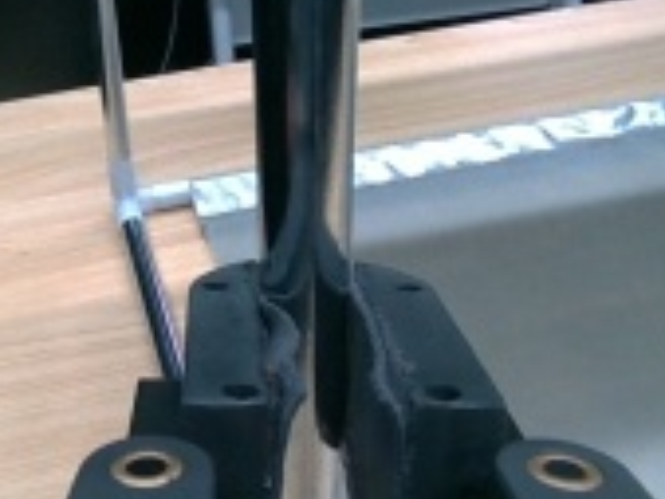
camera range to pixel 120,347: 292 millimetres
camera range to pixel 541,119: 442 millimetres
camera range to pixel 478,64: 515 millimetres
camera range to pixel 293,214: 94 millimetres
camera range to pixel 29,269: 335 millimetres
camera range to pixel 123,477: 69 millimetres
